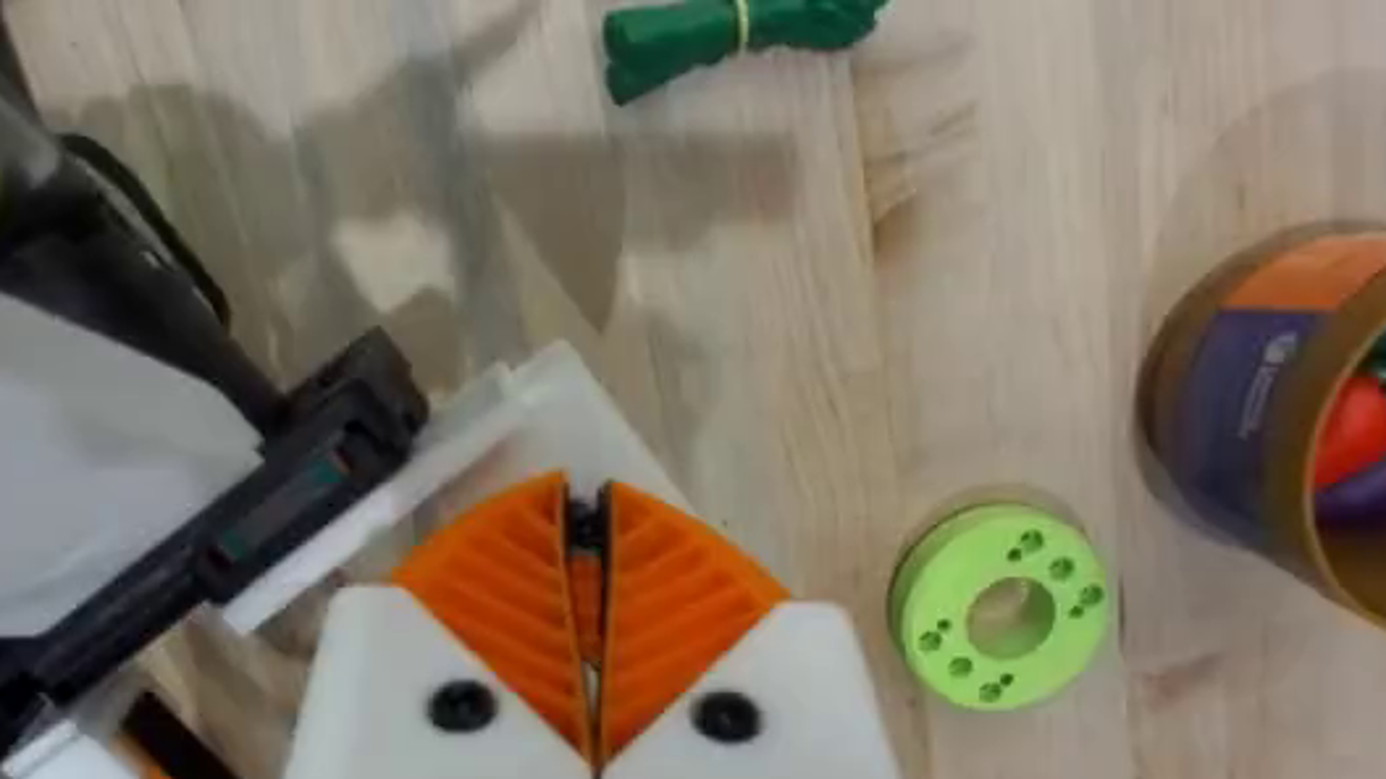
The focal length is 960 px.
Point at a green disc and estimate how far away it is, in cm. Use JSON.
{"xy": [998, 580], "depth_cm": 40.8}
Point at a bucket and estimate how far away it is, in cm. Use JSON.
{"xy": [1274, 329], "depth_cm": 32.6}
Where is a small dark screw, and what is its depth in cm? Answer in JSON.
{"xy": [463, 704], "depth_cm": 14.1}
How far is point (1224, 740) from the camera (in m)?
0.442
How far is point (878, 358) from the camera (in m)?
0.381
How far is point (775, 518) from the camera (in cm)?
39.7
